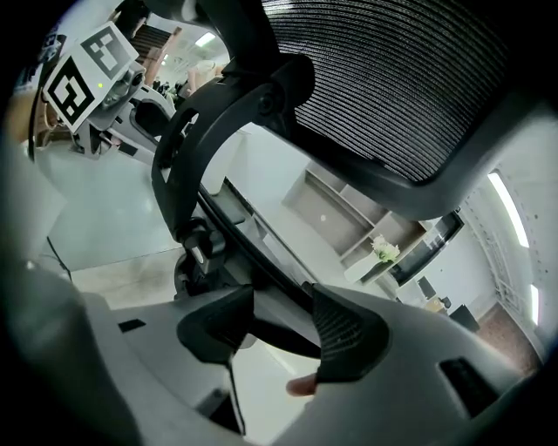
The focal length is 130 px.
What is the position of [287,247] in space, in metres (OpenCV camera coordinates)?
(0.031, 0.139, 0.698)

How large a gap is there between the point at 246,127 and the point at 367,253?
1.550 metres

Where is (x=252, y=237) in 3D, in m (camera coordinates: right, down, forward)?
(-0.245, 0.129, 1.085)

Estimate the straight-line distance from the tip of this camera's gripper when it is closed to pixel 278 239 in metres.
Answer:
0.617

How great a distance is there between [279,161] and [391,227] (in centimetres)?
99.8

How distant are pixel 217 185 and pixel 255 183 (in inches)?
16.87

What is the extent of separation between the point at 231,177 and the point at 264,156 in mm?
596

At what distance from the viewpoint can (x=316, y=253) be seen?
0.787 meters

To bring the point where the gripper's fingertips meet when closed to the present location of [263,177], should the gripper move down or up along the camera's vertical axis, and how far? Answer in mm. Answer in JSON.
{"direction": "up", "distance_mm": 484}

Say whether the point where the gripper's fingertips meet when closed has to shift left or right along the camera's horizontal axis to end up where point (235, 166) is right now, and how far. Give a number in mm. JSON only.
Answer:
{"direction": "left", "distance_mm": 533}

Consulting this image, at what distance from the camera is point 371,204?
74.2 cm

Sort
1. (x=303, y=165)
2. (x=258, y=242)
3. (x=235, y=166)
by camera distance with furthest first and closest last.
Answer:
(x=235, y=166)
(x=258, y=242)
(x=303, y=165)

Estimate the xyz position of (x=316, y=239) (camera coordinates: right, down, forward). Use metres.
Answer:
(0.249, 0.124, 0.930)

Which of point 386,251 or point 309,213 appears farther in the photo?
point 309,213

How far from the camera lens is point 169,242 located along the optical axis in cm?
72.3

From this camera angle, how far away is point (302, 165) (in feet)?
3.112

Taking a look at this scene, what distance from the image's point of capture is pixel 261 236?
4.022 feet

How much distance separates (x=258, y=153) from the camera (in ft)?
3.958

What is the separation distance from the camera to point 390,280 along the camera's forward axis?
114.86 inches

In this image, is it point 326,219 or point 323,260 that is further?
point 326,219

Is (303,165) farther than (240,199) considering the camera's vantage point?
No

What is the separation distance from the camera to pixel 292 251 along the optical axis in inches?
26.99

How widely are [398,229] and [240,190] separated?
153.1cm

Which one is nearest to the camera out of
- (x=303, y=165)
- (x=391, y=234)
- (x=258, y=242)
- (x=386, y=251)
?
(x=386, y=251)

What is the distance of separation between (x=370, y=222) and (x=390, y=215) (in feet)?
0.453

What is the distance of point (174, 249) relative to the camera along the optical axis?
28.71 inches

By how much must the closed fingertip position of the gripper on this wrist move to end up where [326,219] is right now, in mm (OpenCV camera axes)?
(354, -69, 880)
